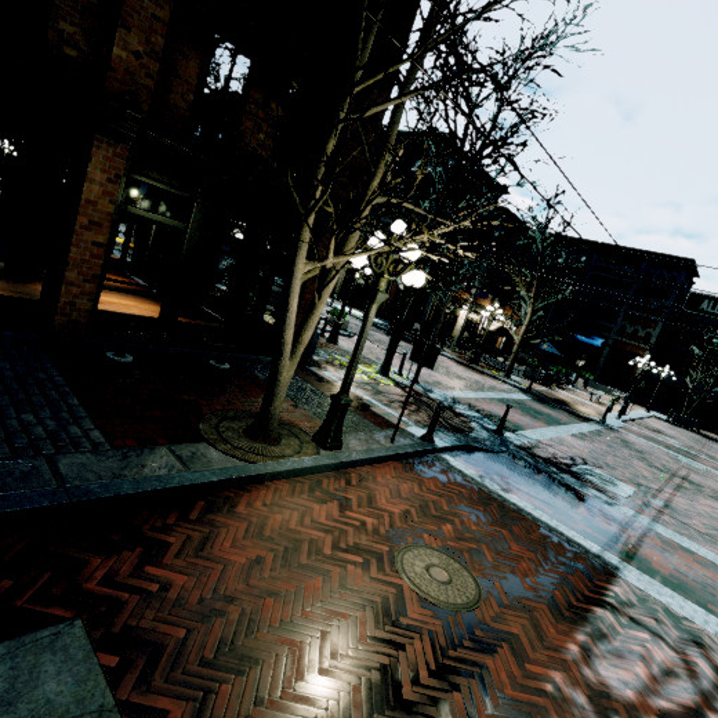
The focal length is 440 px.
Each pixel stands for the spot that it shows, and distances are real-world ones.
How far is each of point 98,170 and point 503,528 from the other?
28.0 ft

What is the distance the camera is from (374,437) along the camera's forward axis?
831 cm

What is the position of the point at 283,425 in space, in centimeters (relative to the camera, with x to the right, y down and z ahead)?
(-124, 112, 738)

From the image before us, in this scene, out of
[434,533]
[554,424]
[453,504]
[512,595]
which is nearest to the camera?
[512,595]

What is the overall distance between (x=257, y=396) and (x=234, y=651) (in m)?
5.38

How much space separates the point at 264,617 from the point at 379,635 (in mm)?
1020

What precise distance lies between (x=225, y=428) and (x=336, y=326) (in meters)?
10.2

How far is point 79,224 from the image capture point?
7.28 metres

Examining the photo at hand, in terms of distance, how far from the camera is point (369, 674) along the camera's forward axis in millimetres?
3496

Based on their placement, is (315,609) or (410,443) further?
(410,443)

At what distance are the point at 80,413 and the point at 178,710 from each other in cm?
401

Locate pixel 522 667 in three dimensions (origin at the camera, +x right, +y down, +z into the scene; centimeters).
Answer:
(151, 285, 408)

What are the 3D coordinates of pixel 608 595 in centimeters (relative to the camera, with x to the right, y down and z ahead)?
(328, 312, 577)

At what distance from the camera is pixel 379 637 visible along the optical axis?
389cm

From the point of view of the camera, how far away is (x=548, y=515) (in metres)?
7.70

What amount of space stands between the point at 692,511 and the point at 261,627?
11872 millimetres

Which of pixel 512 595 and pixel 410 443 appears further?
pixel 410 443

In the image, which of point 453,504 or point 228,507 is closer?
point 228,507

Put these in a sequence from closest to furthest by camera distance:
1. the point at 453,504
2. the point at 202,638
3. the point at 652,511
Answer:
the point at 202,638 < the point at 453,504 < the point at 652,511

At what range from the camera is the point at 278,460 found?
20.1 feet

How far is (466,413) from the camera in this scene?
43.0 ft

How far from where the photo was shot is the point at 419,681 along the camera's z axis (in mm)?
3580

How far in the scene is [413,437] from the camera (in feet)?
29.7
